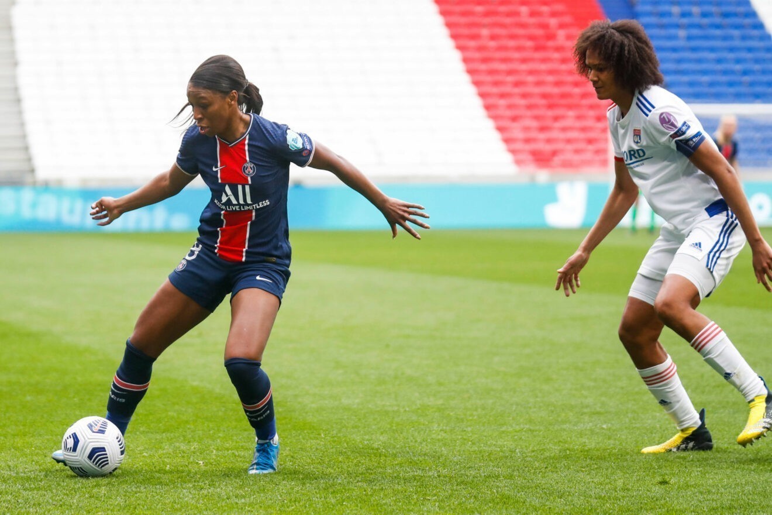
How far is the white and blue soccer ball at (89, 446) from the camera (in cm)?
871.1
